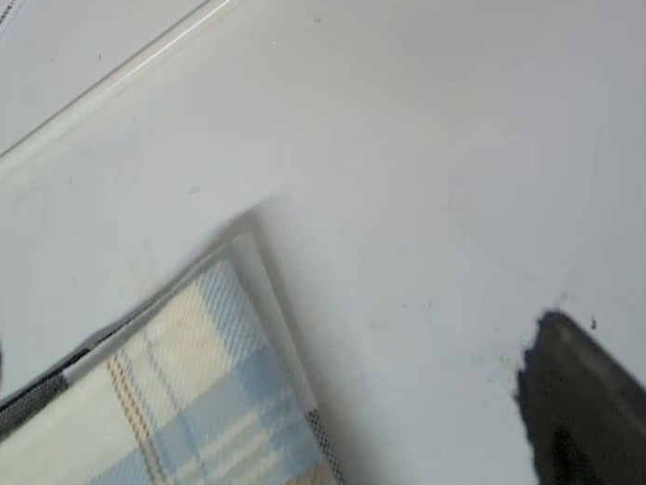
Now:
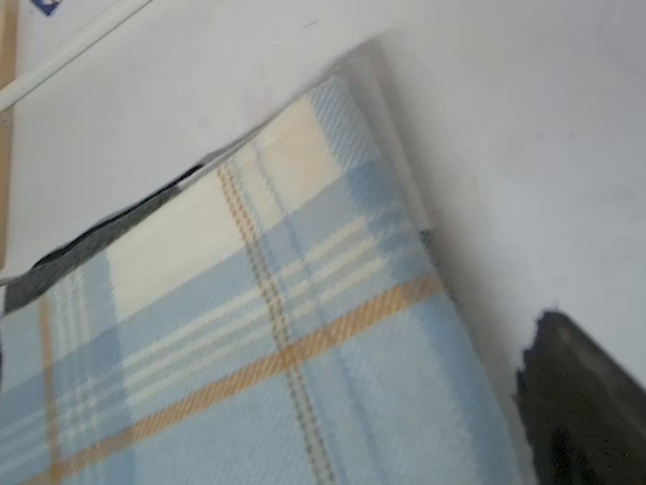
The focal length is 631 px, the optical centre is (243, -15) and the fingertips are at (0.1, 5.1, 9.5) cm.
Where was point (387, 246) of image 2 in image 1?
[279, 439]
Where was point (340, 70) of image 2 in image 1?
[225, 251]
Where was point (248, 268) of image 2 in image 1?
[143, 470]
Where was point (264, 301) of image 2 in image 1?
out of view
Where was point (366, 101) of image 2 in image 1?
[251, 283]
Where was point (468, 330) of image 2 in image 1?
out of view
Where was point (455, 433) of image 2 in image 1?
out of view
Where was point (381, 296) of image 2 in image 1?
out of view
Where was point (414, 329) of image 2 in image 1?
out of view
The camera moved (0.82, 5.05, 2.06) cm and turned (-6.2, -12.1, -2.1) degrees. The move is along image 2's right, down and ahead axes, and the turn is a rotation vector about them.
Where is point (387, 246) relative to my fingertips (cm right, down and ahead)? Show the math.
In image 1: (279, 439)
Lens distortion: small, but non-square pixels can throw off triangulation
Depth by eye ≈ 23.9 cm
Right of the camera ≈ 5.4 cm
Down from the camera ≈ 9.2 cm
From the fingertips = (right, down, depth) - fingertips = (5.4, 9.2, 23.9) - (0.1, 5.1, 9.5) = (5.3, 4.1, 14.4) cm
Between the fingers? no
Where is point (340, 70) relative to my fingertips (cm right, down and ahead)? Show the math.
In image 1: (225, 251)
Lens distortion: small, but non-square pixels can throw off triangulation
Depth by eye ≈ 29.5 cm
Right of the camera ≈ 4.5 cm
Down from the camera ≈ 3.7 cm
From the fingertips = (right, down, depth) - fingertips = (4.5, 3.7, 29.5) - (0.1, 5.1, 9.5) = (4.4, -1.4, 20.0) cm
Between the fingers? no
